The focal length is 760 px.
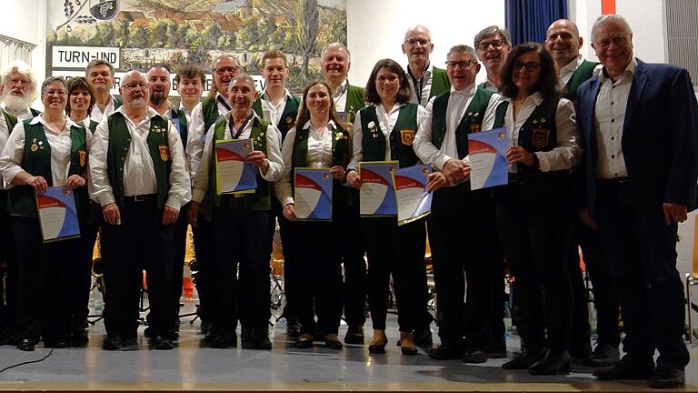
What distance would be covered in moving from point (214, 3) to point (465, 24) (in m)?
4.34

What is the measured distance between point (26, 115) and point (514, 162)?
10.3ft

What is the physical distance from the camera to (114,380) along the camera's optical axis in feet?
10.2

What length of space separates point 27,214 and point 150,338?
3.46ft

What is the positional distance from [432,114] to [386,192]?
0.48 metres

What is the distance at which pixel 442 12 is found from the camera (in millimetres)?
10148

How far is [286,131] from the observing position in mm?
4859

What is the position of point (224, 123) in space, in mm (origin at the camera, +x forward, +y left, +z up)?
(4484, 736, 434)

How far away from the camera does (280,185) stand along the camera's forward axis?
4.48m

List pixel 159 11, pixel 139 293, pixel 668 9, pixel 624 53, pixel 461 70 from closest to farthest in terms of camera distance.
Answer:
pixel 624 53 → pixel 461 70 → pixel 139 293 → pixel 668 9 → pixel 159 11

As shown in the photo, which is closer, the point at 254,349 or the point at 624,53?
the point at 624,53

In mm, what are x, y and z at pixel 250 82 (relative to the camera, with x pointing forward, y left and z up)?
(4473, 583, 675)

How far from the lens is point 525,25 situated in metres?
8.01

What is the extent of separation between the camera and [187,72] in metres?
5.38

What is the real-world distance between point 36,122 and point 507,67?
2710 mm

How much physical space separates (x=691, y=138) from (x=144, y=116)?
2972 mm

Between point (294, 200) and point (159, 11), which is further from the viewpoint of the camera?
point (159, 11)

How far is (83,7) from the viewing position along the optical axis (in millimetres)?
11695

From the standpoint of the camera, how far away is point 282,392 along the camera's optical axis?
2.84 meters

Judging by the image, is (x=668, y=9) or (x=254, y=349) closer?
(x=254, y=349)

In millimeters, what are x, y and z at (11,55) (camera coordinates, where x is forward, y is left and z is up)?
(10727, 4789, 2004)

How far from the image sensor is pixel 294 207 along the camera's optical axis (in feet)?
14.1

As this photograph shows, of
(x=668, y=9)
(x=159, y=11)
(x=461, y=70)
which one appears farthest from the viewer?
(x=159, y=11)
